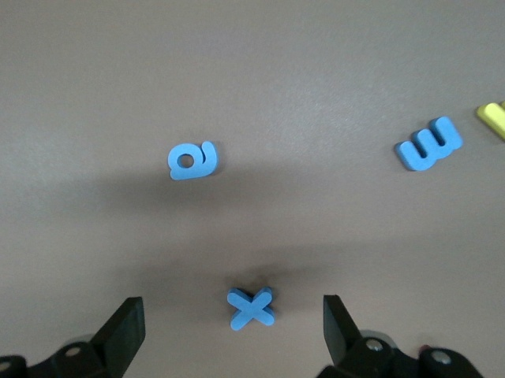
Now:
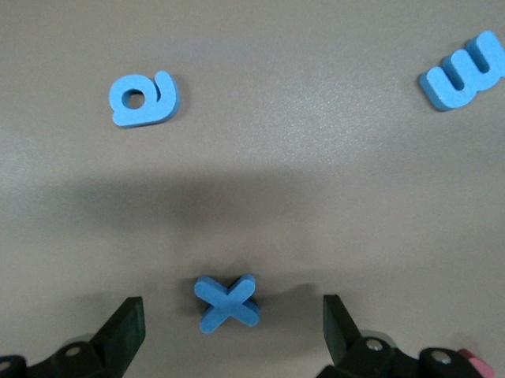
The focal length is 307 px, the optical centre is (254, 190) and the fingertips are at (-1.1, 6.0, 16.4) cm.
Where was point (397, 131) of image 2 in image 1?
[378, 184]
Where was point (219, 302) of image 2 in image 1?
[245, 308]
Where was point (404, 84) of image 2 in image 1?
[384, 151]
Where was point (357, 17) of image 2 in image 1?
[350, 101]
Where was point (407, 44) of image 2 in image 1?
[386, 122]
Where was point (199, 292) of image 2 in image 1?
[230, 300]
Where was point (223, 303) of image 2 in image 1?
[248, 308]
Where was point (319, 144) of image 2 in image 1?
[320, 192]
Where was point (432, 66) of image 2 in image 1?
[404, 139]
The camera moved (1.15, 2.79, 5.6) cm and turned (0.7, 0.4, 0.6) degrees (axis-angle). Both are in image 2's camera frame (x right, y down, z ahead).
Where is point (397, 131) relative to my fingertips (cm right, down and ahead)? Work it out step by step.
In image 1: (378, 184)
Lens distortion: small
Corrected for the turn = (378, 184) rotated by (-0.7, -0.4, -0.6) degrees = (375, 186)
Disparity in y = 186 - 131 = 55 px
Pixels from centre = 186 - 190 = -4 px
Depth = (focal length * move down - pixels from centre * move ahead) / disparity = (307 * 2.79 - (-4) * 5.6) / 55 = (856.53 - (-22.4)) / 55 = 878.93 / 55 = 16.0 cm
Right of the camera = (x - centre x) * depth / focal length = (397 - 254) * 16.0 / 307 = 7.5 cm
Down from the camera = (y - centre y) * depth / focal length = (131 - 190) * 16.0 / 307 = -3.1 cm
Offset = (right, down, depth) - fingertips = (7.5, -3.1, 16.0) - (-1.1, 6.0, 16.4) = (8.6, -9.1, -0.4) cm
Would closing now pinch that exact spot? no
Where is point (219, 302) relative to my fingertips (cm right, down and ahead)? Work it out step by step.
In image 1: (245, 308)
Lens distortion: small
Corrected for the turn = (245, 308) rotated by (-0.7, -0.4, -0.6) degrees = (244, 312)
Disparity in x = 244 - 219 = 25 px
Pixels from centre = 244 - 254 = -10 px
Depth = (focal length * move right - pixels from centre * move ahead) / disparity = (307 * 1.15 - (-10) * 5.6) / 25 = (353.05 - (-56)) / 25 = 409.05 / 25 = 16.4 cm
Right of the camera = (x - centre x) * depth / focal length = (219 - 254) * 16.4 / 307 = -1.9 cm
Down from the camera = (y - centre y) * depth / focal length = (302 - 190) * 16.4 / 307 = 6.0 cm
Offset = (right, down, depth) - fingertips = (-1.9, 6.0, 16.4) - (-1.1, 6.0, 16.4) = (-0.8, 0.0, 0.0) cm
Would closing now pinch that exact spot? yes
